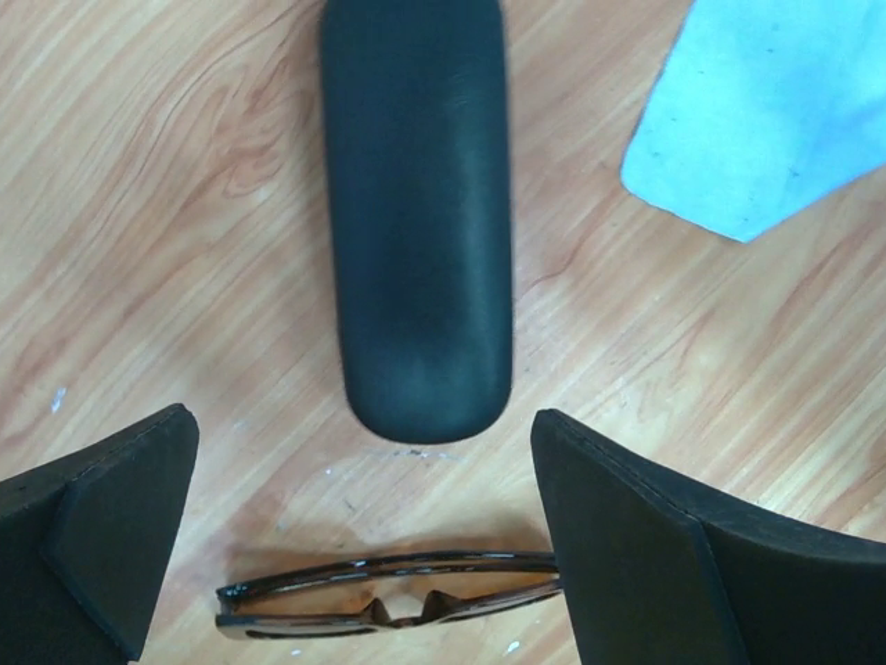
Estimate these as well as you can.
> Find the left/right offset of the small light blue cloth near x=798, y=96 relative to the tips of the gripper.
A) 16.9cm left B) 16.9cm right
B)
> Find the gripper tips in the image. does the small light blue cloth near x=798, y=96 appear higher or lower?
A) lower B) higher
B)
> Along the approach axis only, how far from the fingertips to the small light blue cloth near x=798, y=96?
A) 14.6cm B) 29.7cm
A)
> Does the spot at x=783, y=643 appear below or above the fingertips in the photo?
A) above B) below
B)
